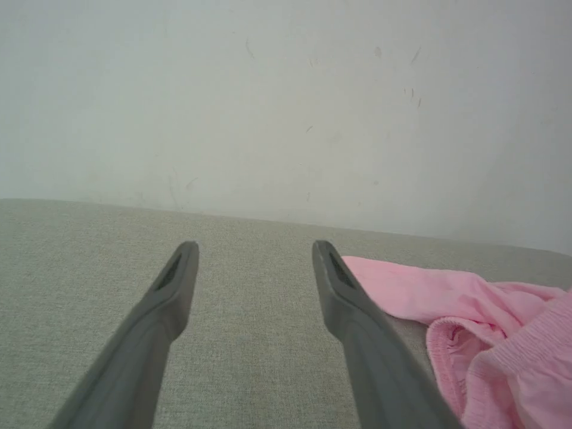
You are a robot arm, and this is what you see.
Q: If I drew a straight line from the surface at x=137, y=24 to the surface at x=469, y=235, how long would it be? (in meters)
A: Somewhere around 0.757 meters.
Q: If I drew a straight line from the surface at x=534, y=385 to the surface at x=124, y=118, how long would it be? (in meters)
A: Somewhere around 0.578 meters.
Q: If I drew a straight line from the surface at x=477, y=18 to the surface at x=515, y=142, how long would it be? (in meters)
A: Somewhere around 0.246 meters.
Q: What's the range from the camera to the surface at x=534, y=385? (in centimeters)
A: Approximately 17.4 centimeters.
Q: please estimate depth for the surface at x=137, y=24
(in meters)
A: Looks like 0.412 meters.
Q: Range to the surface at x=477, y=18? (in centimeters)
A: Maybe 46.4 centimeters.
